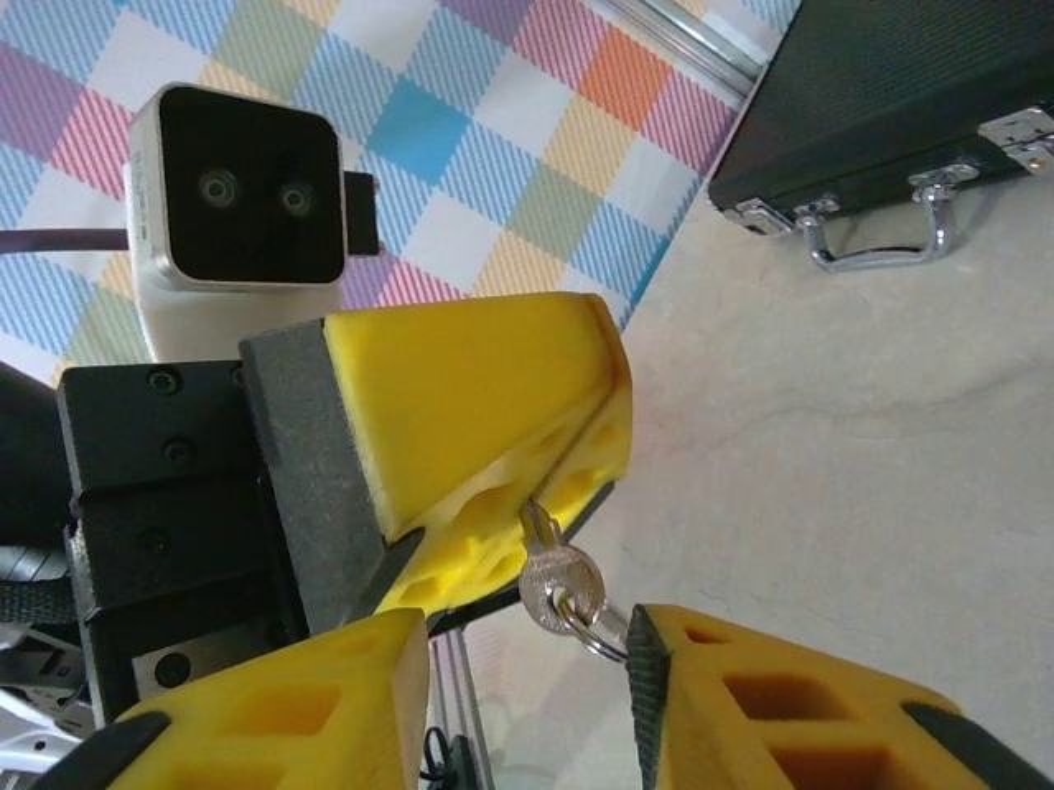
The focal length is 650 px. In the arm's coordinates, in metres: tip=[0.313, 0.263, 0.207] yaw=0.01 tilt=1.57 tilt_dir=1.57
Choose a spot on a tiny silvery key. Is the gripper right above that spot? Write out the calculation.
Tiny silvery key: at (560, 580)
Where the gripper would land: (529, 641)
Gap right in the image ≈ 0.007 m
Gap up in the image ≈ 0.006 m
Image right, in the arm's axes = (cos(yaw), sin(yaw)) = (cos(0.01), sin(0.01)) = (1.000, 0.010)
Image up, in the arm's axes = (-sin(yaw), cos(yaw)) = (-0.010, 1.000)
Move = gap right · image right + gap up · image up = 0.007 · (1.000, 0.010) + 0.006 · (-0.010, 1.000) = (0.007, 0.006) m
Target = tip + move = (0.313, 0.263) + (0.007, 0.006) = (0.320, 0.269) m
Length of the move = √(0.007² + 0.006²) = 0.009 m
Lined up (within 0.02 m)? 0.009 < 0.02, so yes
